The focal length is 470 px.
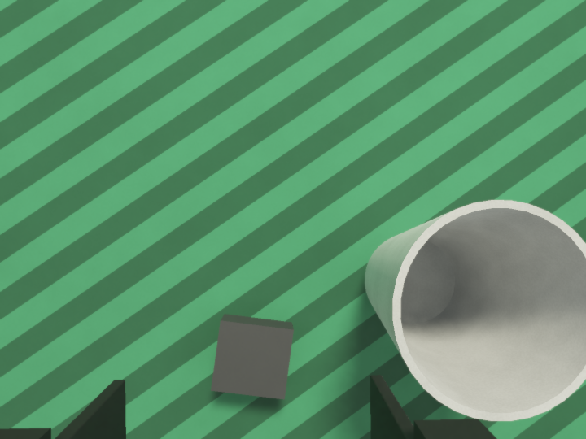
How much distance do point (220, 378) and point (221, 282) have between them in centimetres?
5.5

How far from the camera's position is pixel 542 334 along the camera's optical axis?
201 millimetres

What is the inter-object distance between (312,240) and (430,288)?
0.252ft

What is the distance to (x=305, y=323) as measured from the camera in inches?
11.11

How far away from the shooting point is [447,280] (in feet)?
0.927

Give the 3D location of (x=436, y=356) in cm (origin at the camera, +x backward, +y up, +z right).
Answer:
(-22.6, -6.6, 6.9)

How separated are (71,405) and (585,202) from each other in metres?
0.333

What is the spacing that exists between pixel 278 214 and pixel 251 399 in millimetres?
111

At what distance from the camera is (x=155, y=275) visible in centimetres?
27.9

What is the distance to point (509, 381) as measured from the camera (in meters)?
0.193

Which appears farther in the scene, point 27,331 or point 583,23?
point 583,23

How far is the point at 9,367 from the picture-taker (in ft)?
0.898

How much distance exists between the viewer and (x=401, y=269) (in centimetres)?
17.2

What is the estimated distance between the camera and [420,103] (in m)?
0.289

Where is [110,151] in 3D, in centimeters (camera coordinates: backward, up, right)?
(-28.0, 4.0, -10.9)
